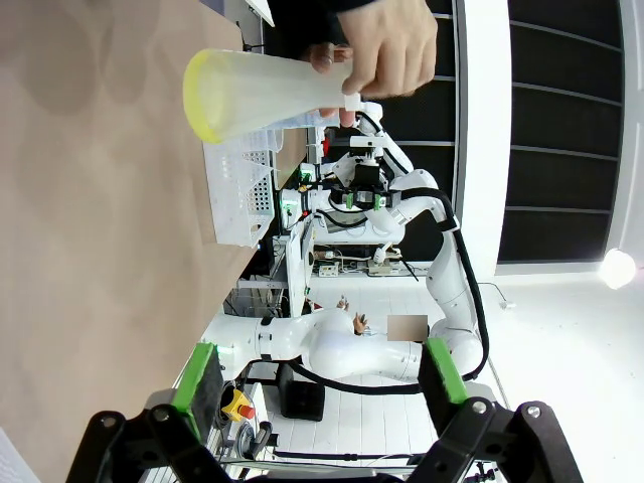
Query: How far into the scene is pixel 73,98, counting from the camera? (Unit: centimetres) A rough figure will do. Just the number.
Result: 28
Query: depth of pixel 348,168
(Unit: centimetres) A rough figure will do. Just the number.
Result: 76
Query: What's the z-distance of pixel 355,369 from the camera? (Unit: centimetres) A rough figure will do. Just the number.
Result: 84
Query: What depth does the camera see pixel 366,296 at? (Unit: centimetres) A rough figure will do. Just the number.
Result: 465
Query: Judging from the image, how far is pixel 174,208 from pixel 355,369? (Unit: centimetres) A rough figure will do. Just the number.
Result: 56
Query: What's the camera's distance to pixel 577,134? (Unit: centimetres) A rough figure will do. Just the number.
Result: 401
